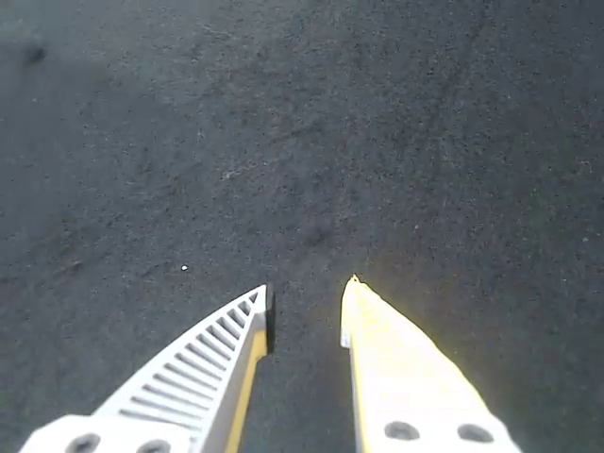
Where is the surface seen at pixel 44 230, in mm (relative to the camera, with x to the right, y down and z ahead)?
(-115, 4, 201)

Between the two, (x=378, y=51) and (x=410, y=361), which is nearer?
(x=410, y=361)

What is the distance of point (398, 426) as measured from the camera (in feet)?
0.249

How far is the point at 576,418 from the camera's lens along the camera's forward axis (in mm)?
154

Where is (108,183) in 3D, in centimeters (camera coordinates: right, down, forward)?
(-8.9, -1.8, 21.0)

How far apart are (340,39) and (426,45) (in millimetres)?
48

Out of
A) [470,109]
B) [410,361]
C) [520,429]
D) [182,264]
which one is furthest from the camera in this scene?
[470,109]

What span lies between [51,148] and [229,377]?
0.606 ft

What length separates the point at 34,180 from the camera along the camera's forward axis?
8.39 inches

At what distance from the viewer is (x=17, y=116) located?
23.0 centimetres

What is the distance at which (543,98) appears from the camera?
0.718 ft

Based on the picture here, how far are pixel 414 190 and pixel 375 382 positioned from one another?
12.8 centimetres

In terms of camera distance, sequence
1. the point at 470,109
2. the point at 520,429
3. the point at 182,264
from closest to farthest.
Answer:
the point at 520,429 → the point at 182,264 → the point at 470,109

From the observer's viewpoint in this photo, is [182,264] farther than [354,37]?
No

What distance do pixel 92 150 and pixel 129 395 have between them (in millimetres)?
167

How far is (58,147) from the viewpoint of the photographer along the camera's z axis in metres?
0.221

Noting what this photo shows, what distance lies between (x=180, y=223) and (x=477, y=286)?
13.2cm

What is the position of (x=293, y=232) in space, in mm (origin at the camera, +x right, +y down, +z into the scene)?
(1, 5, 193)

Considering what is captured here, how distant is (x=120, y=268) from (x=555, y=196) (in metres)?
0.197

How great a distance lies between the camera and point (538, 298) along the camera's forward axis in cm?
17.4

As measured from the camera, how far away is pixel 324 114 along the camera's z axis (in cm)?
22.1

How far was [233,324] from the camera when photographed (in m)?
0.108

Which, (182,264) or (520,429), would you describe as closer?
(520,429)
